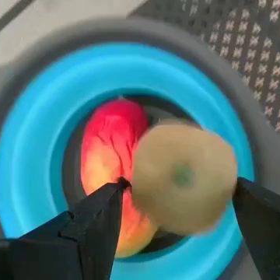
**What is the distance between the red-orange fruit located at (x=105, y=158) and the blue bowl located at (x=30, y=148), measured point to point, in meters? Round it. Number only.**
0.07

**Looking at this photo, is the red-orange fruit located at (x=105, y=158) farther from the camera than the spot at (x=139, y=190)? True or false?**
True.

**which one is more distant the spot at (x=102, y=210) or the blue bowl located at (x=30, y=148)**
blue bowl located at (x=30, y=148)

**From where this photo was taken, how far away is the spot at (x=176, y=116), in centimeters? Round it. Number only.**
21

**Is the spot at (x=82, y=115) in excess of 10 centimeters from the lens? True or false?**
True.

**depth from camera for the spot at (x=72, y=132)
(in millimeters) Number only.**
226

